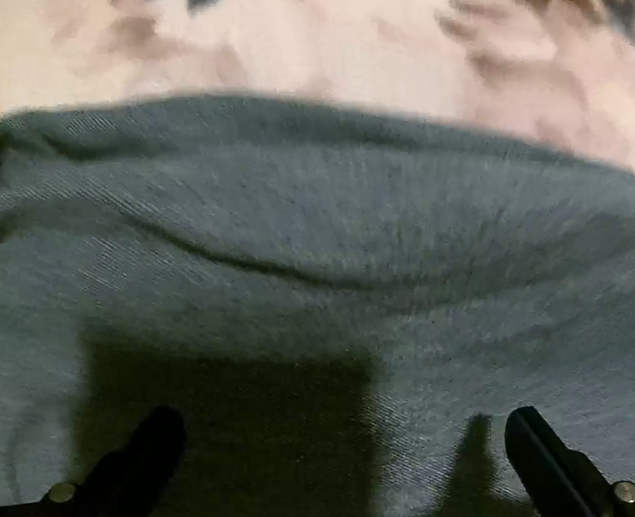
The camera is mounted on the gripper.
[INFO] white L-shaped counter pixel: Not visible
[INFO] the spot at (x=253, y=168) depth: 0.116 metres
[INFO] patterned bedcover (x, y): (x=277, y=35)
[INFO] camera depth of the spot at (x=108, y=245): 0.116 metres
